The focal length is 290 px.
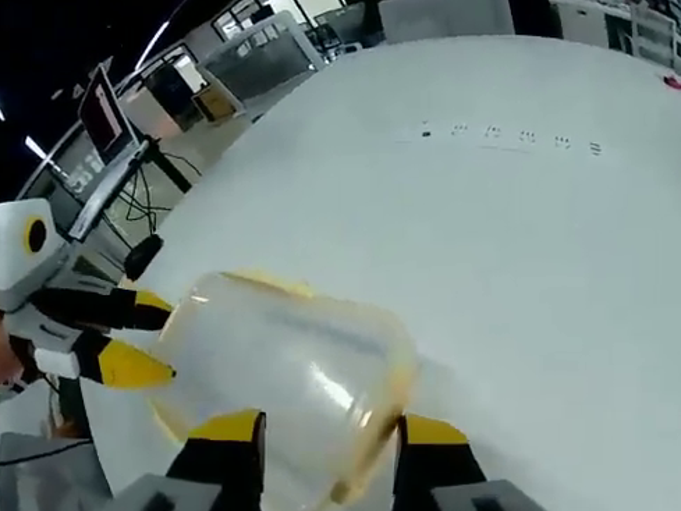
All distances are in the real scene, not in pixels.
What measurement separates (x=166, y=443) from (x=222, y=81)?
1216 mm

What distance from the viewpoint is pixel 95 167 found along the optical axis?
3395 mm

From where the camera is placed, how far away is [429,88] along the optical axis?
1.403 feet

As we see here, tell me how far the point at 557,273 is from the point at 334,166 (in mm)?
293

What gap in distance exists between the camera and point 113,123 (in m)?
0.49

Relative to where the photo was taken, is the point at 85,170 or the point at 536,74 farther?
the point at 85,170

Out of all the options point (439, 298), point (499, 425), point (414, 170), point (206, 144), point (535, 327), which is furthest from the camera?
point (206, 144)

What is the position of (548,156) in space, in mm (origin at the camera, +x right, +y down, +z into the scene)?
(219, -107, 240)

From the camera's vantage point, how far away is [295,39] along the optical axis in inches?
34.09

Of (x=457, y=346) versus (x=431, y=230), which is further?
(x=431, y=230)

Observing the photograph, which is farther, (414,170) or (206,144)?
(206,144)

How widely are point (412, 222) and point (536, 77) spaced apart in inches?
15.42

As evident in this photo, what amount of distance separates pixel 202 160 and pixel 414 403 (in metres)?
3.33

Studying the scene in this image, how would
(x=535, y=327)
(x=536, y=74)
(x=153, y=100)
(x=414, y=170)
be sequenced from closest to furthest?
1. (x=535, y=327)
2. (x=414, y=170)
3. (x=536, y=74)
4. (x=153, y=100)

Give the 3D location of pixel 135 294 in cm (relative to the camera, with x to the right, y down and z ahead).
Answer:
(-16.4, 2.9, 19.3)

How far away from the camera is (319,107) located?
1.826 ft

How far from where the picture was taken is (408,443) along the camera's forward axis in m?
0.08

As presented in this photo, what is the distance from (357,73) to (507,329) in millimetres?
696

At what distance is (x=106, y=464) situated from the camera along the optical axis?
0.22m

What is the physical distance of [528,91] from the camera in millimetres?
326

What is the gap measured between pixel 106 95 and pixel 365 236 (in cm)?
64.8

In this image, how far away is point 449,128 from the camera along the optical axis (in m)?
0.33

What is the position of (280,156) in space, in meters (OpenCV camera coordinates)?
(-0.100, -0.170, 0.473)
